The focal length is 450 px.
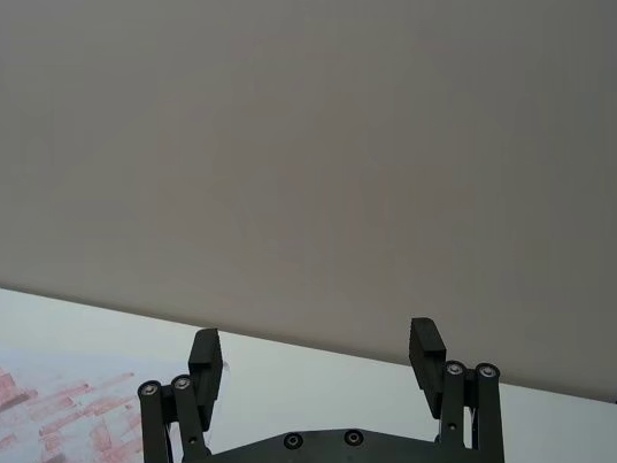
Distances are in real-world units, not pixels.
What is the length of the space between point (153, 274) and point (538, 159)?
38.1 centimetres

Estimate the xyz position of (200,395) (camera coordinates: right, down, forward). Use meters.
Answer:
(-0.033, 0.051, 0.140)

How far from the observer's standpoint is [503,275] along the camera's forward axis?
0.387m

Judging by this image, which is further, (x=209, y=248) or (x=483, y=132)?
(x=209, y=248)

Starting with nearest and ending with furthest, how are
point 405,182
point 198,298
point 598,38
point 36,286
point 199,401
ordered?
1. point 199,401
2. point 598,38
3. point 405,182
4. point 198,298
5. point 36,286

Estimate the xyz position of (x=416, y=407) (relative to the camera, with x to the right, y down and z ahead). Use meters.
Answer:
(0.094, 0.153, 0.398)

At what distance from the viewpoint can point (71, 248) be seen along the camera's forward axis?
495 millimetres

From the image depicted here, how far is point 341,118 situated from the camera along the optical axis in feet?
1.190

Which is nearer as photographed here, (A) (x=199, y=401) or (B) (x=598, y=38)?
(A) (x=199, y=401)

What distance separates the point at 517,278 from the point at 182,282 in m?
0.325

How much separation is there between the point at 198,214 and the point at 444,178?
0.229 m

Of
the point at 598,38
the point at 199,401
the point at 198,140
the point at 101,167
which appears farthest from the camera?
the point at 101,167

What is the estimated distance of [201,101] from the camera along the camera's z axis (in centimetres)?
38.6

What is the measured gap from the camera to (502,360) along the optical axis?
425mm

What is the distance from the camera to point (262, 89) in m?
0.368

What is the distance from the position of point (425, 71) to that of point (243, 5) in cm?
14.9

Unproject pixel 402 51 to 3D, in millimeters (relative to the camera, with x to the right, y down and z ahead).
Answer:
(69, -133, 329)

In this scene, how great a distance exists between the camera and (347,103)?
0.357 meters

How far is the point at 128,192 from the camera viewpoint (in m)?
0.445

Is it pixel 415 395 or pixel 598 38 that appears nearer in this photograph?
pixel 598 38

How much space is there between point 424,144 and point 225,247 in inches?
8.36

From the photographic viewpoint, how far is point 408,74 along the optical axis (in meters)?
0.336

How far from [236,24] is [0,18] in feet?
0.744
